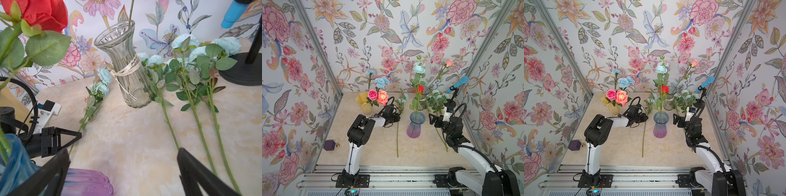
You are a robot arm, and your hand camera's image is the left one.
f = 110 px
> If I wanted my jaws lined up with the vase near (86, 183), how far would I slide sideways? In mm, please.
That's 62 millimeters left.
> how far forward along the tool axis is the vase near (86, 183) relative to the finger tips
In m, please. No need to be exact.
0.04 meters forward.
